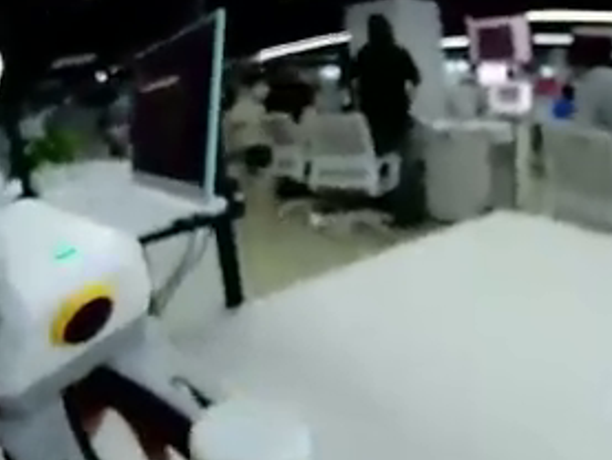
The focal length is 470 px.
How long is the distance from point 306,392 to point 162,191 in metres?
0.395

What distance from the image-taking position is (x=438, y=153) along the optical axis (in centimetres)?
346.3

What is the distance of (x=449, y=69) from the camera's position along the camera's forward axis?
5.004 metres

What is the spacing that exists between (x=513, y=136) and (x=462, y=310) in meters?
3.190

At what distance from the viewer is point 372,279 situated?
0.689m

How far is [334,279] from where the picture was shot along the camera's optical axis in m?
0.700

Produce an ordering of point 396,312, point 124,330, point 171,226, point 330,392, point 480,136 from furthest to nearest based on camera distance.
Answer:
point 480,136 → point 396,312 → point 171,226 → point 330,392 → point 124,330

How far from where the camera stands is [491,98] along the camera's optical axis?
10.702 ft

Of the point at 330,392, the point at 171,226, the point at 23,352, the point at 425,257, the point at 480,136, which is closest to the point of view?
the point at 23,352

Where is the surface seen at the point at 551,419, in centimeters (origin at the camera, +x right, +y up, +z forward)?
(22.7, -15.9, 35.5)

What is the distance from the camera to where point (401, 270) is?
2.352 ft

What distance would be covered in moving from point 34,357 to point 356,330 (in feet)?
1.462

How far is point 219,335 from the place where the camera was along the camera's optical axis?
0.554 m

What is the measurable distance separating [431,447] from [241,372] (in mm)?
217

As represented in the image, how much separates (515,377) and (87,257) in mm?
424

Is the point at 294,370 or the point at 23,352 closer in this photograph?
the point at 23,352

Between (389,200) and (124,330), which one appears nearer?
(124,330)

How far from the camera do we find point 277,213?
4.054 metres

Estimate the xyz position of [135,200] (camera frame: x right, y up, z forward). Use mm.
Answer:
(-254, 50, 674)

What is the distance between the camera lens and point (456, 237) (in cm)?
86.3

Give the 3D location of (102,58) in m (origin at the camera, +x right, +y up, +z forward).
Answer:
(-2.152, 1.965, 4.576)

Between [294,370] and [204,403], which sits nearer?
[204,403]

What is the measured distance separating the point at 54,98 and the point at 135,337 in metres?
5.238
